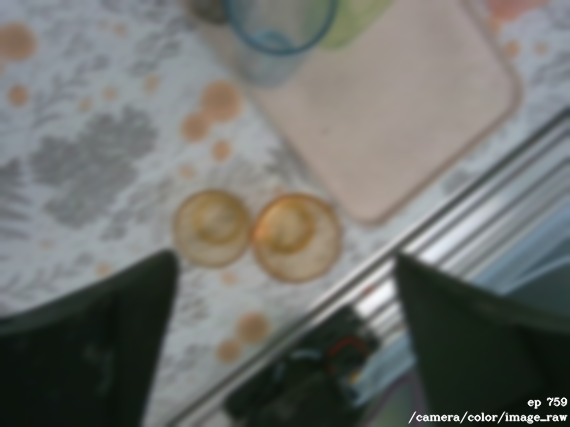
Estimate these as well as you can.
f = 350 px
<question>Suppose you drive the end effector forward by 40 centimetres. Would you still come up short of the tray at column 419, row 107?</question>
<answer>no</answer>
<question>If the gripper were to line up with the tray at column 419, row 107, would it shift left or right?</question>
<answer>Right, I think.</answer>
